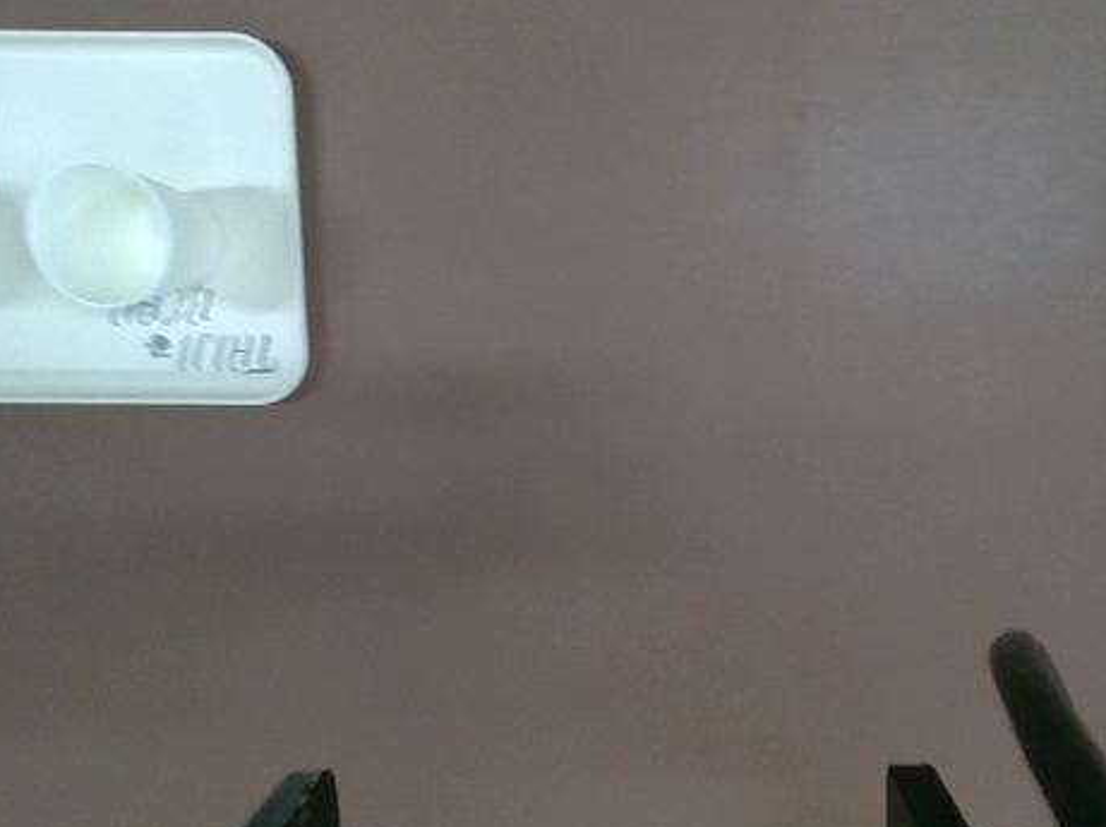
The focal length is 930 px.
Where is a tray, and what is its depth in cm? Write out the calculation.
Location: (190, 109)
Edges: (104, 34), (104, 401)
Size in pixels = 401 - 34 = 367 px
Actual size ≈ 22.0 cm
Distance = focal length · actual size / size in pixels = 930 · 22.0 / 367 = 55.7 cm
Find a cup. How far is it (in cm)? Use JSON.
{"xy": [116, 236], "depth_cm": 54.7}
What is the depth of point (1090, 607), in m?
0.609
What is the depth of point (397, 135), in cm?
55.8
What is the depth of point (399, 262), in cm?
57.1
